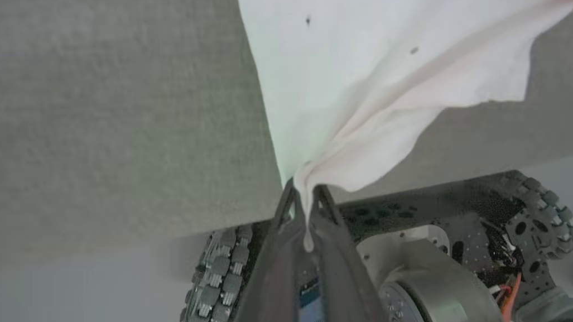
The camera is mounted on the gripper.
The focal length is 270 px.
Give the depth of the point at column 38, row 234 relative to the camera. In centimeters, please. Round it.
Depth: 13cm.
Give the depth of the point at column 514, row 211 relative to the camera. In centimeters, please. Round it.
Depth: 45cm.
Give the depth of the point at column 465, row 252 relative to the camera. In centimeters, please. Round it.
Depth: 48cm.
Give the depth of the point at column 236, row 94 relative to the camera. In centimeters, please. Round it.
Depth: 12cm.
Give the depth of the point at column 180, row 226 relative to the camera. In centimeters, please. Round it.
Depth: 14cm.
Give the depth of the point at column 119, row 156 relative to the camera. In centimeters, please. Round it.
Depth: 12cm.
